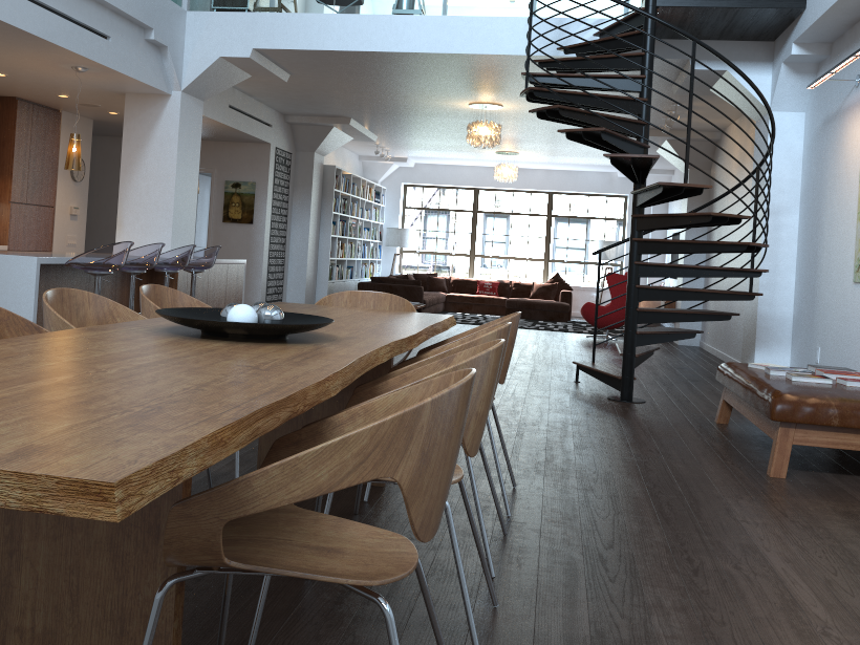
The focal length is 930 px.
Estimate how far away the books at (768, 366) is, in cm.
617.2
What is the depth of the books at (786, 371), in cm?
584.8
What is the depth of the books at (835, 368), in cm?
613.7
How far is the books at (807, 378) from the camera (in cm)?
557.7
